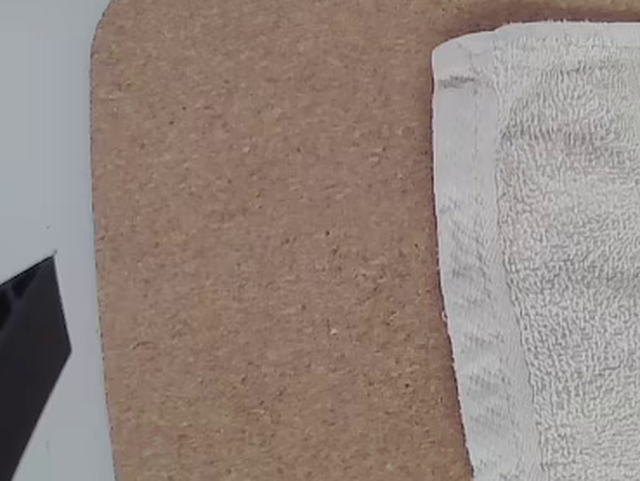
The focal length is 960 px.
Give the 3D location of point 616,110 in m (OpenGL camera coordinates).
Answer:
(0.086, 0.038, -0.268)

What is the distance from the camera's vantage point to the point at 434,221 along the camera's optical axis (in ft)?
0.869

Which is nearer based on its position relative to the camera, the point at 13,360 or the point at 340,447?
the point at 13,360

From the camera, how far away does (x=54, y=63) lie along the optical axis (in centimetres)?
29.1

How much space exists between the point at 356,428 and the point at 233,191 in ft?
0.247

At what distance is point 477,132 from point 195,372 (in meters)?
0.104

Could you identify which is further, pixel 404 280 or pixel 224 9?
pixel 224 9

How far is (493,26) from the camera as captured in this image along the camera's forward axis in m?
0.281

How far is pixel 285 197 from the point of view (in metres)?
0.271

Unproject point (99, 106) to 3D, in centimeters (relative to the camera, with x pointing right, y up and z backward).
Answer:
(-6.8, 4.0, -28.2)

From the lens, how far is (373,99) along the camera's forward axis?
0.908ft

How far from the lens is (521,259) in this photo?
0.852ft

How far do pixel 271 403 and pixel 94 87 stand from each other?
11.1cm

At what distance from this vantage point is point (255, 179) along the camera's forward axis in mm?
273

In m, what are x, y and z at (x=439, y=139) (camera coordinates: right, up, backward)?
(0.034, 0.028, -0.270)

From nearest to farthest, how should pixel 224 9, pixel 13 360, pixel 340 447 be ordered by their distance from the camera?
pixel 13 360, pixel 340 447, pixel 224 9

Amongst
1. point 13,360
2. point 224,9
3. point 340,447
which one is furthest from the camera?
point 224,9

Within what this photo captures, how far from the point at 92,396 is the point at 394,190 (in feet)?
0.342

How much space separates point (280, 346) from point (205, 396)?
0.025 meters

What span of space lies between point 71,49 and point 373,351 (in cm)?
13.5

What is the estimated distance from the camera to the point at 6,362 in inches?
4.49

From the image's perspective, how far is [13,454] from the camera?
0.374 feet

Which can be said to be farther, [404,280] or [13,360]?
[404,280]
